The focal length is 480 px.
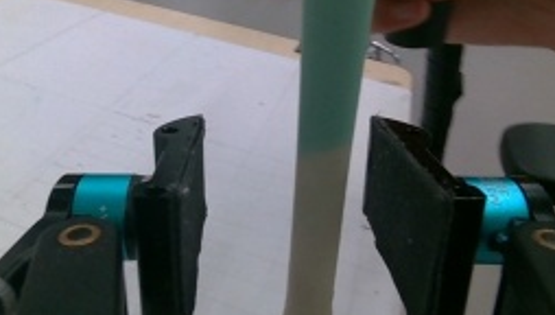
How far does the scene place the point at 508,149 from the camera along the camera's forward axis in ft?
1.195

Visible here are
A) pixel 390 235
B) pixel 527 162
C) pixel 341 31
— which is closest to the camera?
pixel 341 31

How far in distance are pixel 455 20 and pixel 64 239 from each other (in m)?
0.167

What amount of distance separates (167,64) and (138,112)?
97 mm

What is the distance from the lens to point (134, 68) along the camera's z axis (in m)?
0.450

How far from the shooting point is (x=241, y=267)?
27.9 centimetres

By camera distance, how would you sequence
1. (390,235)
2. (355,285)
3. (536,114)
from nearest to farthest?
(390,235) → (355,285) → (536,114)

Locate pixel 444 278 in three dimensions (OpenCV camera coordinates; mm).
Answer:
(27, 19, 80)

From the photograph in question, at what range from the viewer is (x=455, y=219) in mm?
77

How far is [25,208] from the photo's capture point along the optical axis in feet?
0.930

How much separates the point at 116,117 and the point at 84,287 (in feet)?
1.126

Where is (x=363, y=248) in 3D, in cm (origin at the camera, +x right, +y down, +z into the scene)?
(5.4, 5.7, 30.9)

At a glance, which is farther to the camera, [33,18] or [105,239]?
[33,18]

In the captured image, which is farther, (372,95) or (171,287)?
(372,95)

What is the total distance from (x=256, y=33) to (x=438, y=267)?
20.98 inches

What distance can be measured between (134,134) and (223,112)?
8.4 centimetres

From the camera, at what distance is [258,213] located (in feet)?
1.047

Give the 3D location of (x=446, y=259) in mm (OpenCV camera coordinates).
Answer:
(27, 16, 79)

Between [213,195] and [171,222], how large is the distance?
0.825 ft

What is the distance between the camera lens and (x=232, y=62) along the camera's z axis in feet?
1.630

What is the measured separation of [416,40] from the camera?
0.182 m

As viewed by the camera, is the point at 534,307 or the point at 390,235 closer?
the point at 534,307

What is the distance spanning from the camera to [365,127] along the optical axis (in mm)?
434
